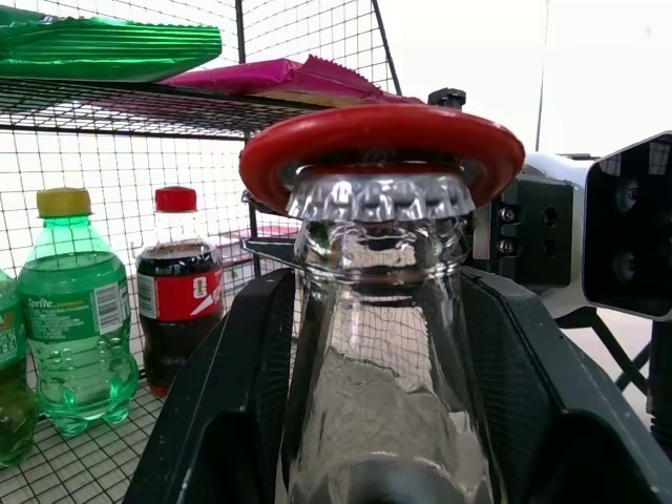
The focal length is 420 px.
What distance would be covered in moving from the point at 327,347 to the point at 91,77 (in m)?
0.133

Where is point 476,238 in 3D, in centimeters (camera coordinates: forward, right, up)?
(14.2, 4.6, 0.5)

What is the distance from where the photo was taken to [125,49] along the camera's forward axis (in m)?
0.142

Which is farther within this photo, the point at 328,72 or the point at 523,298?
the point at 328,72

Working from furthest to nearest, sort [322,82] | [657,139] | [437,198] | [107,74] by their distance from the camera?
[322,82], [107,74], [657,139], [437,198]

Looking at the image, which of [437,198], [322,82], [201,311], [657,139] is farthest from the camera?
[201,311]

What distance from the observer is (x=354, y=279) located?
0.075 m

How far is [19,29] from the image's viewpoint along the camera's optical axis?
4.74 inches

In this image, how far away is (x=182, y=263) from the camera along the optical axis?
0.305m

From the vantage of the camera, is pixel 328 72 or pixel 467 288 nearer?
pixel 467 288

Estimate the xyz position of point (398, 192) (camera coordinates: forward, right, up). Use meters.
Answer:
(0.069, 0.010, 0.010)

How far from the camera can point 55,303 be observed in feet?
0.858

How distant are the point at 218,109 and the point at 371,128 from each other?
0.195 metres

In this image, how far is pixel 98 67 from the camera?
0.461ft

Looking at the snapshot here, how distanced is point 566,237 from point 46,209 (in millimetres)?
283

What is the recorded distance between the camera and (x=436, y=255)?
7.5 cm

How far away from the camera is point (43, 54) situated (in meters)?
0.128

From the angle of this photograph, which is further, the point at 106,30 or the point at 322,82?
the point at 322,82

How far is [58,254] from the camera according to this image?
0.860ft

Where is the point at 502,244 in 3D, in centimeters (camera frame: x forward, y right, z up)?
(13.6, 5.3, 0.3)

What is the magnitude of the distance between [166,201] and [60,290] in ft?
0.285

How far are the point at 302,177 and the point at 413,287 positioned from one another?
0.091 ft

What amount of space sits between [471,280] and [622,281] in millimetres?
67
